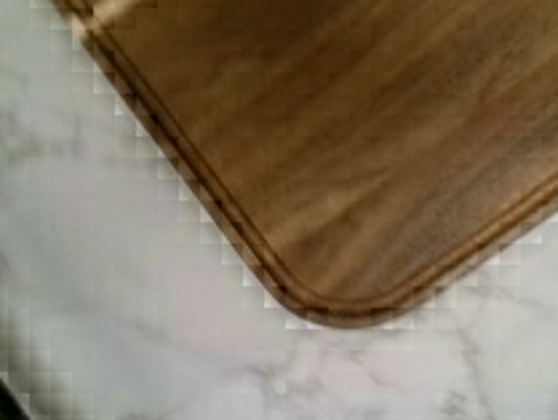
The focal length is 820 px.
Report the point-to-point distance between the spot at (236, 410) and the spot at (521, 41).
[A] 0.246 m [B] 0.530 m [C] 0.114 m [D] 0.053 m
Answer: A
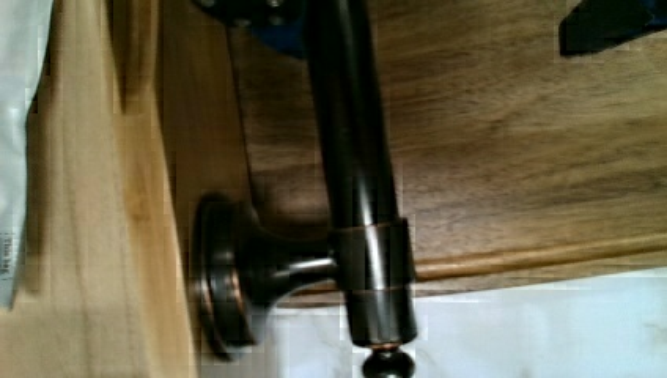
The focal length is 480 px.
Report the point-to-point distance between the spot at (257, 68) and the spot at (546, 155).
[A] 0.071 m [B] 0.134 m
Answer: B
